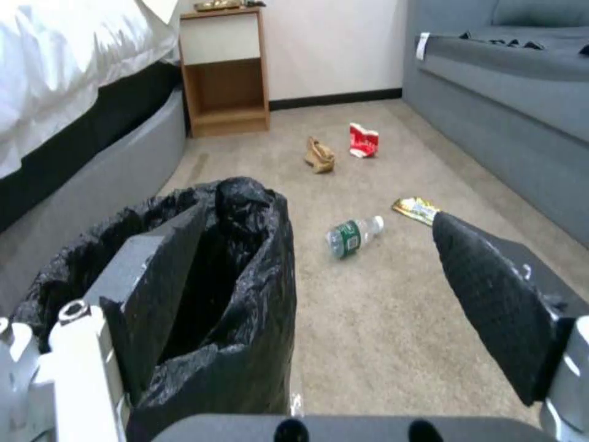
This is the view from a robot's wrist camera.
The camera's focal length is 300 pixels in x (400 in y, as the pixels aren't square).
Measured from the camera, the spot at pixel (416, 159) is 115.7 cm away.
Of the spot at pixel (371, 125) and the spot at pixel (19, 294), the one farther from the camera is the spot at pixel (371, 125).
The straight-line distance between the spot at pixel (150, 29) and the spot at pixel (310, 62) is 92.7 cm.
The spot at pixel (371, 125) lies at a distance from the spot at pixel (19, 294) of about 138.6 cm.
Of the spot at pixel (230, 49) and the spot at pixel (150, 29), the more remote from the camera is the spot at pixel (230, 49).
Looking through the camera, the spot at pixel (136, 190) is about 97.0 cm away.
